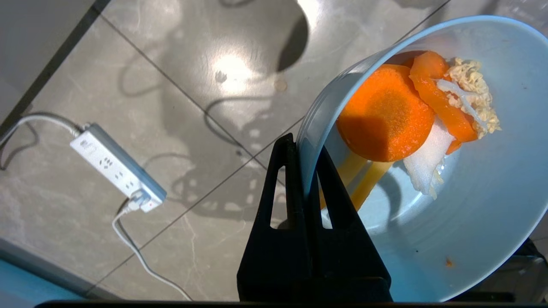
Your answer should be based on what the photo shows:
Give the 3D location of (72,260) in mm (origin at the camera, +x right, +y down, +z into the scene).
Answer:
(-547, 279, 743)

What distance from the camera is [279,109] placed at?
563mm

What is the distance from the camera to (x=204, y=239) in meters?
0.724

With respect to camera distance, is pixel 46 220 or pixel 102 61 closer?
pixel 102 61

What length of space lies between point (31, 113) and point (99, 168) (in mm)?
161

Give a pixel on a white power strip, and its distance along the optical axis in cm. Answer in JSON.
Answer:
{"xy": [117, 169], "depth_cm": 57.4}

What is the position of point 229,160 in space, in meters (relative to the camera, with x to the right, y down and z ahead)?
(-0.100, 0.005, 0.612)

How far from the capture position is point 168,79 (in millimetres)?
521

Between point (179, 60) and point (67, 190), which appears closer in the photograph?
point (179, 60)

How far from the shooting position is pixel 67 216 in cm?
66.8

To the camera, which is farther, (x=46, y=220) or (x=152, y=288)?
(x=152, y=288)

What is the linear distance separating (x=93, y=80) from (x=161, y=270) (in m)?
0.533

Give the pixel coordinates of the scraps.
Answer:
(385, 113)

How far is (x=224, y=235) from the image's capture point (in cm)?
72.0

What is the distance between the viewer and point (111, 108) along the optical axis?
543mm

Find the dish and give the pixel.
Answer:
[470,214]

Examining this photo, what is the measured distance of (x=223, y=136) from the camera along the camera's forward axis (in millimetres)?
585

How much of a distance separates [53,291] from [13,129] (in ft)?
1.575

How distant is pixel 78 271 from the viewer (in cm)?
76.5

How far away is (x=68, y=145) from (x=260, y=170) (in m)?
0.407
